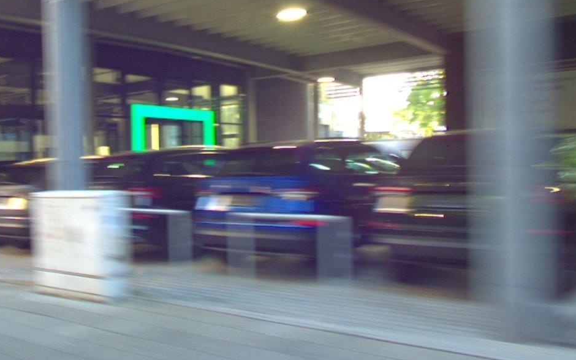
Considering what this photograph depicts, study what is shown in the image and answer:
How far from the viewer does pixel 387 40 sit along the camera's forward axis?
2111 cm

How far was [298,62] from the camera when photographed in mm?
23040

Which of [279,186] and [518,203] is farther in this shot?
[279,186]

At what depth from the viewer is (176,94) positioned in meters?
30.8

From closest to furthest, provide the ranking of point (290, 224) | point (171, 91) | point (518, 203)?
point (518, 203), point (290, 224), point (171, 91)

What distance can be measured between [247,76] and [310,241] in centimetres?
1797

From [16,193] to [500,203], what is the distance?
7495mm

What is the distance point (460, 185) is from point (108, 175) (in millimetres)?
4664

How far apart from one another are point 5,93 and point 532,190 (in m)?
28.8

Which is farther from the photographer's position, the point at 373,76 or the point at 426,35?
the point at 373,76

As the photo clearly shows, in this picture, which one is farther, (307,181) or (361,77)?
(361,77)

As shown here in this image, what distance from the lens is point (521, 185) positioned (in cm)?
482

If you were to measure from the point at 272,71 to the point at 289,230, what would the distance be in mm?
17546

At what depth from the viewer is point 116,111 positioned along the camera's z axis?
28.8m

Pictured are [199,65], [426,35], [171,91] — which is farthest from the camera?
[171,91]

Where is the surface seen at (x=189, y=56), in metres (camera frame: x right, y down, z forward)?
(-3.42, -4.18, 21.07)

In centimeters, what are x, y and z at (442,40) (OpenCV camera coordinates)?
(466, -420, 2027)

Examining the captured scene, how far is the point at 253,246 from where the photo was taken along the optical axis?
7185mm

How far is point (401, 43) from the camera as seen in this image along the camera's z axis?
69.8 ft

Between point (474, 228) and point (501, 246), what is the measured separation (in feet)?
0.90

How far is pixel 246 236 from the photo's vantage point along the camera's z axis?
6995mm

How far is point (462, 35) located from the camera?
2054cm

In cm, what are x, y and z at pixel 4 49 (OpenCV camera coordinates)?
(-743, -338, 1507)
